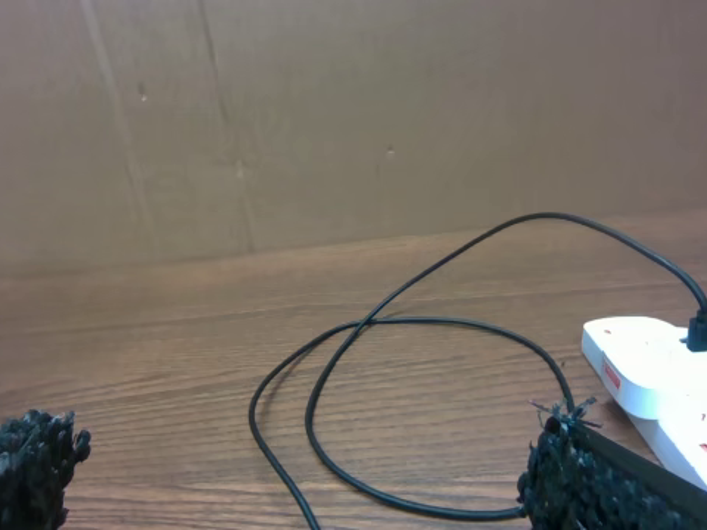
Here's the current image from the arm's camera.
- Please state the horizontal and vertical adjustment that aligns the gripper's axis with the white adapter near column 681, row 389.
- Go 8.1 inches right and 4.0 inches down.
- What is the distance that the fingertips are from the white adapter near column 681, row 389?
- My estimate: 10.5 inches.
